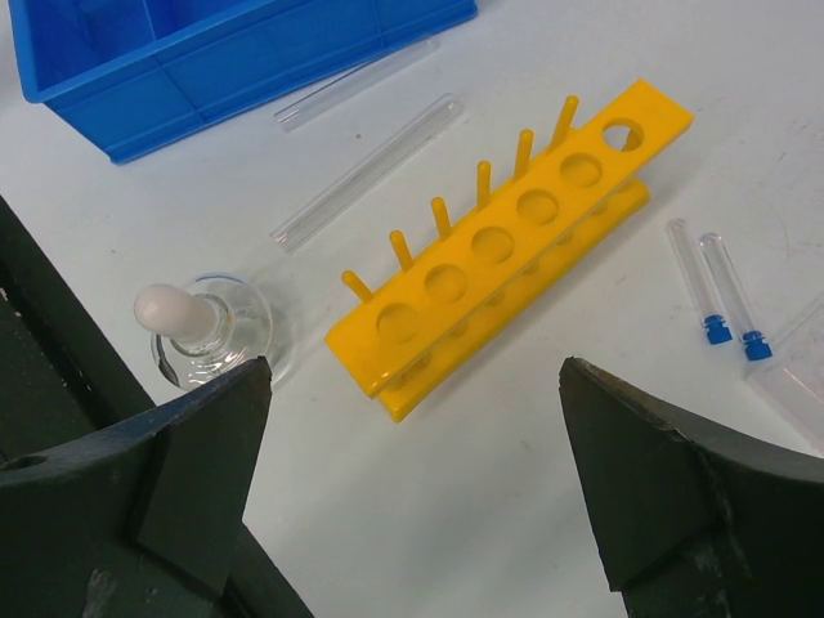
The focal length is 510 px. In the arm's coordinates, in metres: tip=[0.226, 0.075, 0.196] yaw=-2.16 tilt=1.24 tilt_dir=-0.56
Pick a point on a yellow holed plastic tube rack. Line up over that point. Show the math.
Yellow holed plastic tube rack: pixel (413, 328)
Where the gripper would land: (446, 436)
Gap right in the picture ~ -0.011 m
Gap up in the picture ~ 0.045 m
Picture right, in the arm's axes = (cos(yaw), sin(yaw)) = (cos(-2.16), sin(-2.16)) = (-0.556, -0.831)
Picture up, in the arm's axes = (-sin(yaw), cos(yaw)) = (0.831, -0.556)
Move = gap right * picture right + gap up * picture up = -0.011 * (-0.556, -0.831) + 0.045 * (0.831, -0.556) = (0.044, -0.016) m
New position = tip + move = (0.226, 0.075) + (0.044, -0.016) = (0.270, 0.059) m
Distance to move = sqrt(0.044**2 + (-0.016)**2) = 0.047 m
Lined up already (within 0.02 m)? 0.047 >= 0.02, so no
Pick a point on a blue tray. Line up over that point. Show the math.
Blue tray: pixel (138, 74)
Where the gripper would land: (446, 436)
Gap right in the picture ~ -0.211 m
Gap up in the picture ~ 0.250 m
Picture right, in the arm's axes = (cos(yaw), sin(yaw)) = (cos(-2.16), sin(-2.16)) = (-0.556, -0.831)
Picture up, in the arm's axes = (-sin(yaw), cos(yaw)) = (0.831, -0.556)
Move = gap right * picture right + gap up * picture up = -0.211 * (-0.556, -0.831) + 0.250 * (0.831, -0.556) = (0.325, 0.036) m
New position = tip + move = (0.226, 0.075) + (0.325, 0.036) = (0.551, 0.111) m
Distance to move = sqrt(0.325**2 + 0.036**2) = 0.327 m
Lined up already (within 0.02 m)? 0.327 >= 0.02, so no
